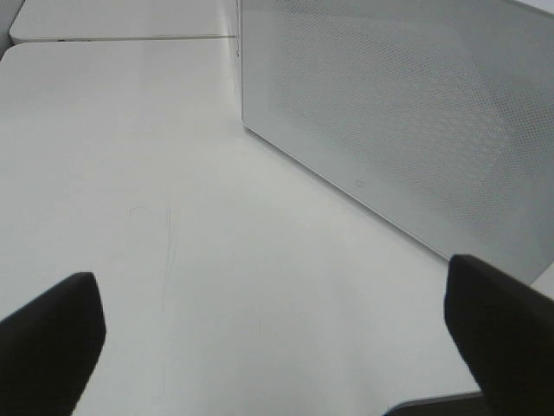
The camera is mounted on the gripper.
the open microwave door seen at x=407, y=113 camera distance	361 mm
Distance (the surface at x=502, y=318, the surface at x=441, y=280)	349 mm
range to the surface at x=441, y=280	421 mm
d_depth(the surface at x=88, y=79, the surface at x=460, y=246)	213 mm
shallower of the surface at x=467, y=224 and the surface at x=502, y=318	The surface at x=502, y=318
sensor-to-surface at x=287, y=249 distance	436 mm
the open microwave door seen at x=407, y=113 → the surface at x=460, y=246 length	138 mm
